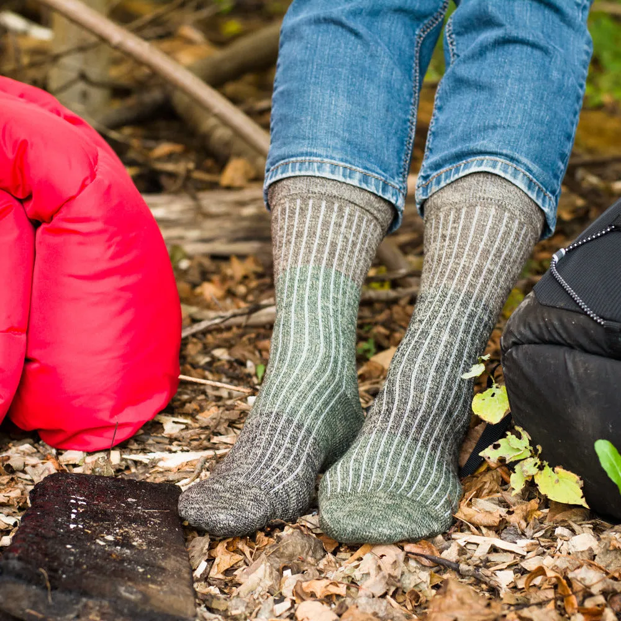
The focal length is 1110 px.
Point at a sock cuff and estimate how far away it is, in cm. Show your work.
Pixel: (333, 192)
Endpoints: (272, 184), (394, 211)
Size in the image = sqrt((394 - 272)^2 + (211 - 184)^2) = 125 px
Physical size ≈ 10.5 cm
Depth = focal length * physical size / size in the image = 1110 * 10.5 / 125 = 93.2 cm
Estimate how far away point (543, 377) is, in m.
0.785
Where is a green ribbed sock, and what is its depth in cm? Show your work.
Pixel: (433, 369)
Endpoints: (369, 540), (500, 177)
Size in the image = sqrt((500 - 369)^2 + (540 - 177)^2) = 386 px
Physical size ≈ 30.7 cm
Depth = focal length * physical size / size in the image = 1110 * 30.7 / 386 = 88.3 cm
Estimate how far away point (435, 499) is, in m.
0.846
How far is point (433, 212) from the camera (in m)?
0.927
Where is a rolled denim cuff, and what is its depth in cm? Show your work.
Pixel: (499, 170)
Endpoints: (420, 176), (557, 197)
Size in the image = sqrt((557 - 420)^2 + (197 - 176)^2) = 139 px
Physical size ≈ 11.4 cm
Depth = focal length * physical size / size in the image = 1110 * 11.4 / 139 = 91.0 cm
